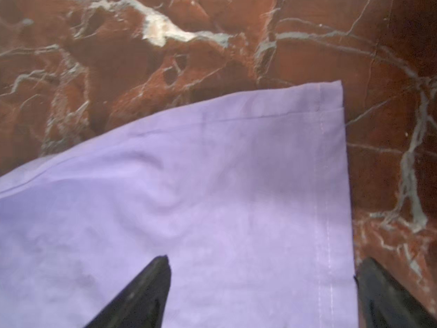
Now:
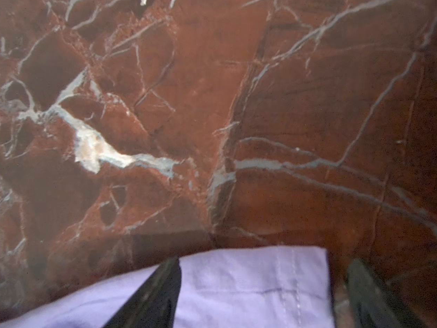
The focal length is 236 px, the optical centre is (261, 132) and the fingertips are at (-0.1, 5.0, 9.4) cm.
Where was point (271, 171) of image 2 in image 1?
[302, 39]
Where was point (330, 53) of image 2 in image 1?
out of view
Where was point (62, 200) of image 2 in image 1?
[128, 69]
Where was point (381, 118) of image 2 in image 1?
[374, 5]
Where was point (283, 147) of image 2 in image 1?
[310, 24]
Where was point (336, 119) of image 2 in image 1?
[346, 6]
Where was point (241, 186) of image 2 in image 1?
[280, 50]
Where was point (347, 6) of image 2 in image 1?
out of view
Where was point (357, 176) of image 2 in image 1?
[359, 40]
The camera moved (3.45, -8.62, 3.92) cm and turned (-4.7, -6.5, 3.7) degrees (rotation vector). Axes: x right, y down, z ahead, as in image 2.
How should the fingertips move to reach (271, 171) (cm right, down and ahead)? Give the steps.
In image 1: (302, 39)
Lens distortion: small
Corrected for the turn = (302, 39) rotated by (4.7, 6.5, -3.7) degrees = (325, 9)
Shift in y = 9 − 171 = -162 px
Pixels from centre = 9 − 132 = -123 px
Depth = (focal length × move down − pixels from centre × move ahead) ÷ shift = (236 × (-8.62) − (-123) × 3.92) ÷ (-162) = (-2034.32 − (-482.16)) ÷ (-162) = -1552.16 ÷ (-162) = 9.6 cm
Right of the camera = (x − centre x) × depth ÷ focal length = (271 − 261) × 9.6 ÷ 236 = 0.4 cm
Down from the camera = (y − centre y) × depth ÷ focal length = (171 − 132) × 9.6 ÷ 236 = 1.6 cm
From the fingertips = (right, down, depth) − fingertips = (0.4, 1.6, 9.6) − (-0.1, 5.0, 9.4) = (0.5, -3.4, 0.2) cm
Between the fingers? no
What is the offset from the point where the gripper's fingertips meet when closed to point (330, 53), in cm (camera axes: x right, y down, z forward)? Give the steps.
In image 1: out of view, so can't triangulate
Depth by eye ≈ 9.9 cm
Right of the camera ≈ 2.9 cm
Down from the camera ≈ -3.1 cm
From the fingertips = (right, down, depth) − fingertips = (2.9, -3.1, 9.9) − (-0.1, 5.0, 9.4) = (3.0, -8.1, 0.5) cm
Between the fingers? no
